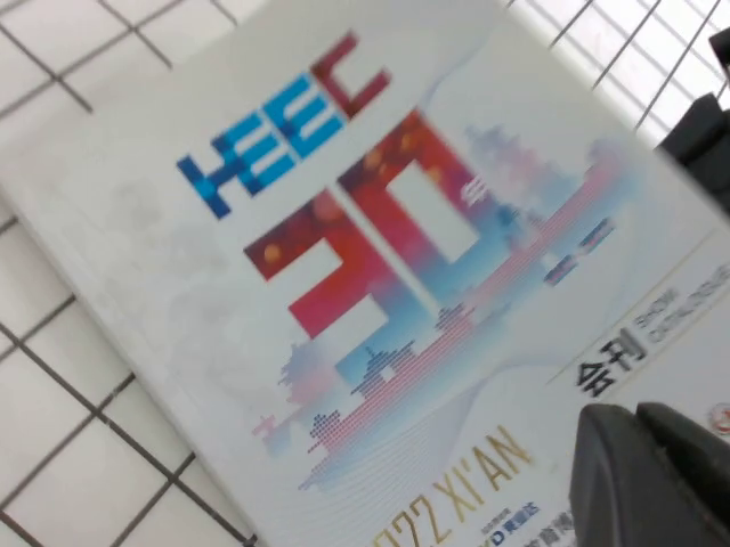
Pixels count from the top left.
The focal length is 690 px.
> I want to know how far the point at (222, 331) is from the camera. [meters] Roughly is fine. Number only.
0.32
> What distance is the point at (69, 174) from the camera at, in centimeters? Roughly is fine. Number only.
32
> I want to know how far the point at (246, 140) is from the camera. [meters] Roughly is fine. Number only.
0.36
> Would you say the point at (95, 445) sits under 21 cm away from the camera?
Nope.
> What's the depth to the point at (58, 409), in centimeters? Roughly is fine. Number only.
29
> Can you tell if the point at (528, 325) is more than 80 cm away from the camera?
Nope.
